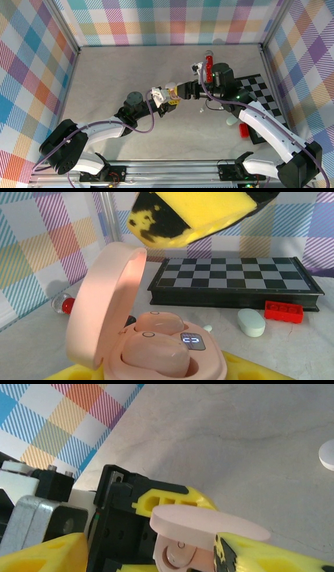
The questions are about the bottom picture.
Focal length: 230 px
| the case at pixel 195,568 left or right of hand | right |
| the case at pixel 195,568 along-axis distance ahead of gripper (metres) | 0.02 |
